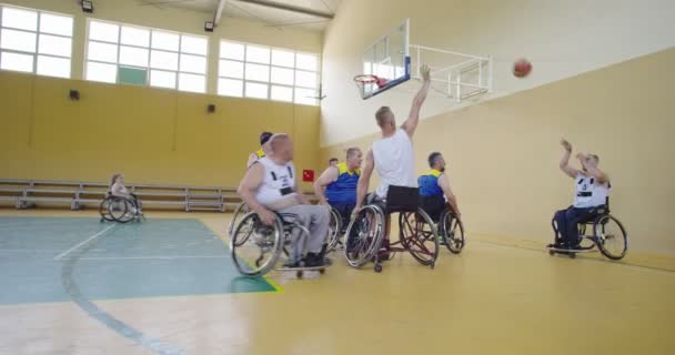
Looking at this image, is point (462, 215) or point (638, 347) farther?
point (462, 215)

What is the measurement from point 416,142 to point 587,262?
396cm

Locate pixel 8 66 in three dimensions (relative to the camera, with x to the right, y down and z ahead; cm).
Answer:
(-786, -266, 945)

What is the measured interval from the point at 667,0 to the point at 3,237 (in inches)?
262

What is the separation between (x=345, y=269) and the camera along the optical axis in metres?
2.79

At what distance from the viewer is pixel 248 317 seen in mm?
1629

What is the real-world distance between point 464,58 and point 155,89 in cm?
807

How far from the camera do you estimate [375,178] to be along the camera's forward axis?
8.36 m

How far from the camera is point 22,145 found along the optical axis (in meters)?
9.38

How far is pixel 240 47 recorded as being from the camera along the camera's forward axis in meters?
11.3

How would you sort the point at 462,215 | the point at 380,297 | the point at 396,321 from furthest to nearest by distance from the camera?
the point at 462,215 > the point at 380,297 > the point at 396,321

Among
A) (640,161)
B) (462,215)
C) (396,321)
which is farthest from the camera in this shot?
(462,215)

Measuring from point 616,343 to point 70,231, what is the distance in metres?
5.47

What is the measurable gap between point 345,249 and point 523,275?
126 centimetres

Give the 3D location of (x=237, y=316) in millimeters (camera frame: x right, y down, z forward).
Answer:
(-417, 578, 1643)

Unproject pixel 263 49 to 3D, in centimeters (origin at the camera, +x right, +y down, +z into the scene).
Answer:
(-216, -375, 1157)

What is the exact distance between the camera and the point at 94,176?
9.86 metres

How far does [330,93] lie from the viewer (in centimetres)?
1100

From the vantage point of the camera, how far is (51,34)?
9.70 metres

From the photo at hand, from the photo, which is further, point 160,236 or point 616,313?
point 160,236

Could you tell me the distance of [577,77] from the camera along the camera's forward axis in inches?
169

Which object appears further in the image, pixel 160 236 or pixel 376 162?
pixel 160 236

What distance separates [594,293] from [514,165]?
302 centimetres
